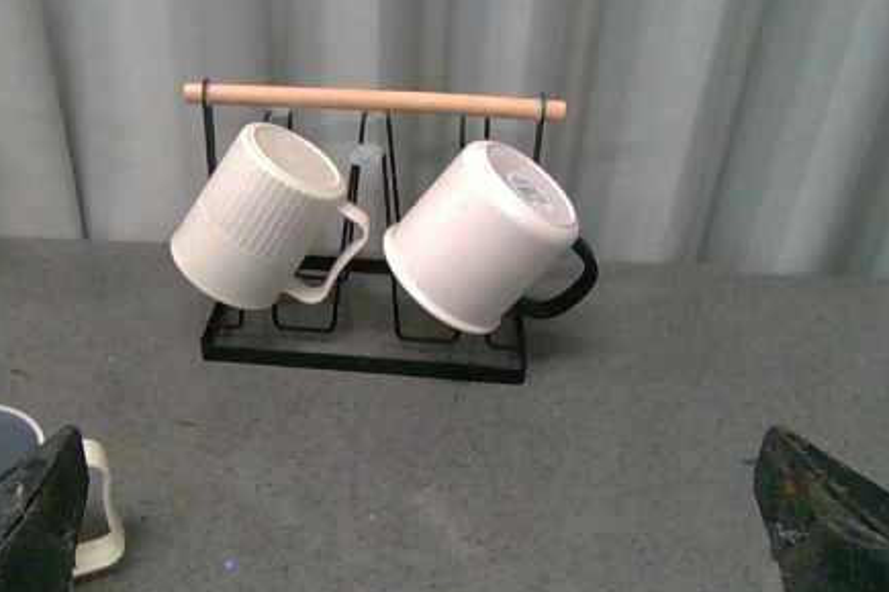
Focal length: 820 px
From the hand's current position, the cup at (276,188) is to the left.
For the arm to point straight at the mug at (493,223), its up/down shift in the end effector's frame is 14 cm down.
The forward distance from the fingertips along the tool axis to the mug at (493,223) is 34 cm.
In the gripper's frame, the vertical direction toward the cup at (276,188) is down.
